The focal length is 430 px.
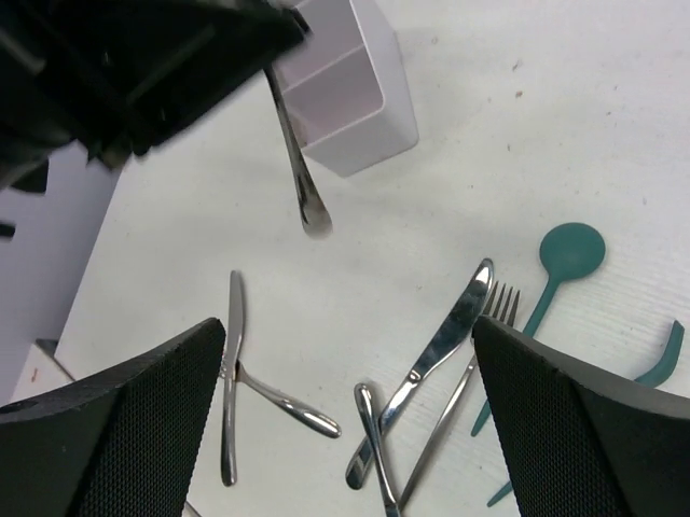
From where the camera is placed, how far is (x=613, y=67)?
0.317m

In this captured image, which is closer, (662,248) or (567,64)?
(662,248)

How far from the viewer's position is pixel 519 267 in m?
0.325

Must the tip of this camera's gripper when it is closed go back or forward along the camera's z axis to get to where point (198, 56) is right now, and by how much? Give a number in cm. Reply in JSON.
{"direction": "forward", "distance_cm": 2.8}

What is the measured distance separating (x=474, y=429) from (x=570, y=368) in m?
0.250

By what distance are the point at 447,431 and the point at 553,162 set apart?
225mm

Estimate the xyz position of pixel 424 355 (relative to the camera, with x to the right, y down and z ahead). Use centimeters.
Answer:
(5.8, 7.5, 34.8)

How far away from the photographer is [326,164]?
1.313ft

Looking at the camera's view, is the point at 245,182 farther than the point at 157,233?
No

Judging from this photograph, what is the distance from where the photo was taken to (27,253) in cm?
63.9

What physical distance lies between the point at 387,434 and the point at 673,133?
30.9cm

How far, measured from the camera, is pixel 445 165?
374 mm

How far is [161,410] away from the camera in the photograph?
0.099m

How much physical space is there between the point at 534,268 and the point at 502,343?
0.221m

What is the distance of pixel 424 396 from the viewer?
0.345 metres

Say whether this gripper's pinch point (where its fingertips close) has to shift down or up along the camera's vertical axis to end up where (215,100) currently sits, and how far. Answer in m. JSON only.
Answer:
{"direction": "up", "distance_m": 0.092}

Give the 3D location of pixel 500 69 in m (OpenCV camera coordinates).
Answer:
(0.127, -0.169, 0.364)

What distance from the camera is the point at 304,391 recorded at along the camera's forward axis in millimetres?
405

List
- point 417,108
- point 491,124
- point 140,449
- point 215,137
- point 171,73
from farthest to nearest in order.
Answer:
point 215,137
point 417,108
point 491,124
point 171,73
point 140,449

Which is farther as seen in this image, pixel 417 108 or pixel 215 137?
pixel 215 137

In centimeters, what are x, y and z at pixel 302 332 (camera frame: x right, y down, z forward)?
(-5.1, 6.7, 42.0)

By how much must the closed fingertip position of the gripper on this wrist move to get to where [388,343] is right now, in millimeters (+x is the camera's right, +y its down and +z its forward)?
(32, 50, 221)

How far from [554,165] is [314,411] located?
29.6 centimetres

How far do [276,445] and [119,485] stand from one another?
0.355 meters

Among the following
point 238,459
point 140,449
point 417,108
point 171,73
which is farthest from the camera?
point 238,459

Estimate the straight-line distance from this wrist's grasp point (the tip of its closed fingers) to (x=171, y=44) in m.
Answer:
0.133

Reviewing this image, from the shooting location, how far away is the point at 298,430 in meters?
0.401
